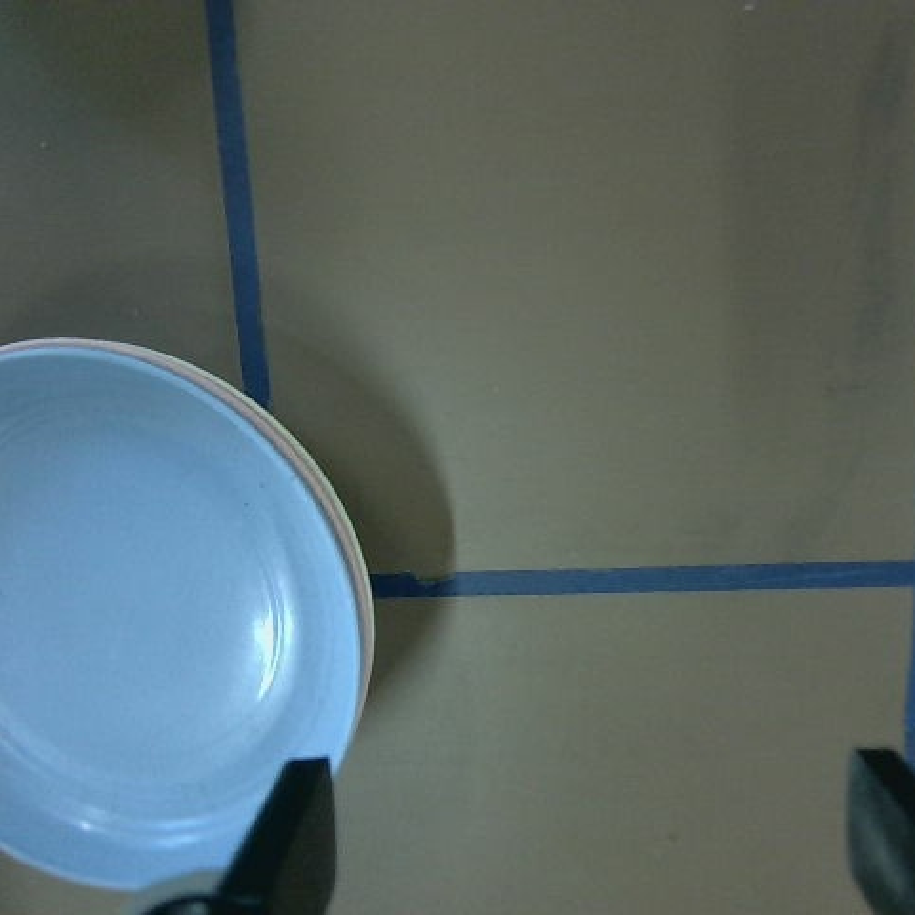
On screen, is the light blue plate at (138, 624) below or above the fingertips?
The light blue plate at (138, 624) appears above the fingertips in the photo.
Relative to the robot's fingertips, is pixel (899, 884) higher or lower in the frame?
Pixel (899, 884) is lower in the frame.
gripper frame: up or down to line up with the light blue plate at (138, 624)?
You'd move down.
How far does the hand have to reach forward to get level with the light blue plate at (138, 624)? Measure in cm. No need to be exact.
20 centimetres in the pointing direction.
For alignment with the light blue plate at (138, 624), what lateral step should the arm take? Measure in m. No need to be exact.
0.17 metres to the left.
